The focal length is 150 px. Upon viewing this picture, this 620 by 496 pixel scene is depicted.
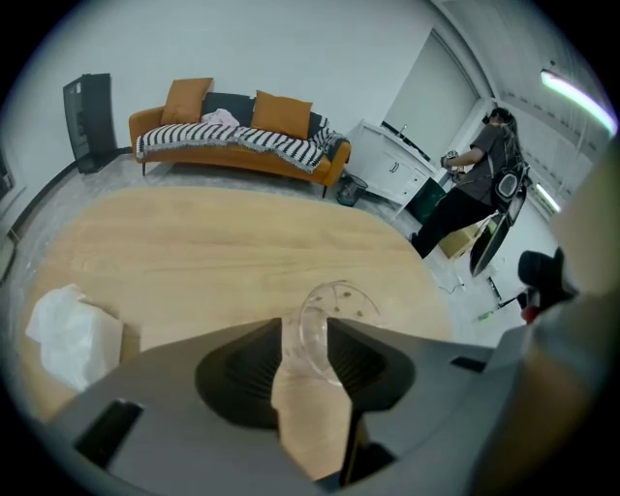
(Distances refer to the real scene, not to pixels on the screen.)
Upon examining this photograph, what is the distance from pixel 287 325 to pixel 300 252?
0.402 feet

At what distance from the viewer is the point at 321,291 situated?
216 mm

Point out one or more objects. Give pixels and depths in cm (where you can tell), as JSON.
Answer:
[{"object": "tissue", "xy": [73, 332]}, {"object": "cup", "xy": [312, 329], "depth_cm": 17.5}, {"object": "orange sofa", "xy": [235, 157], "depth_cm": 86.7}, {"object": "standing person", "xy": [480, 184]}]

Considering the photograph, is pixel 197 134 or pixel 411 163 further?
pixel 411 163

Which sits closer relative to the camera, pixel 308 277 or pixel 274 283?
pixel 274 283

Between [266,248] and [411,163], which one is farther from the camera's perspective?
[411,163]

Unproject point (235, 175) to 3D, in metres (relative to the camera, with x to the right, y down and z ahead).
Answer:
(-0.627, -0.638, 1.127)

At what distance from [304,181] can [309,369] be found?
155.5 centimetres

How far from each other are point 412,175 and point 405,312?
6.135 feet

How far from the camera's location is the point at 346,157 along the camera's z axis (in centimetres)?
100.1

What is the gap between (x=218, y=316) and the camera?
0.489 feet

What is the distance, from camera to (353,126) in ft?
4.36

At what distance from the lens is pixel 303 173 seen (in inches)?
41.97

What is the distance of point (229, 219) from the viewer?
0.24 m

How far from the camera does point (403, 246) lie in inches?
15.94

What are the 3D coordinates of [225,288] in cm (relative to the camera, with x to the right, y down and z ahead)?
(-10.7, 5.1, 17.2)

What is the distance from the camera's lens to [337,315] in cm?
20.1

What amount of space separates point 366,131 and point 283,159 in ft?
3.38
